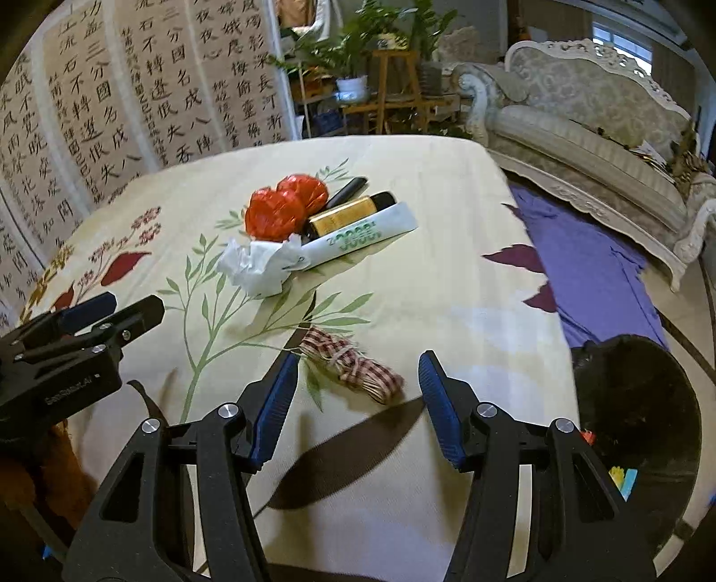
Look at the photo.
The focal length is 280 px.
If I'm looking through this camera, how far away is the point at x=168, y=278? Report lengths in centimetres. 20.1 cm.
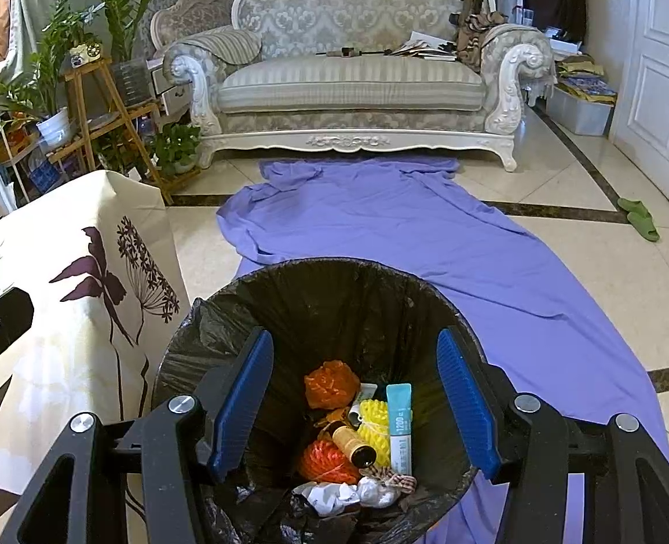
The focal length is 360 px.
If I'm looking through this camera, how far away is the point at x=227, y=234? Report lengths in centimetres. 132.9 cm.
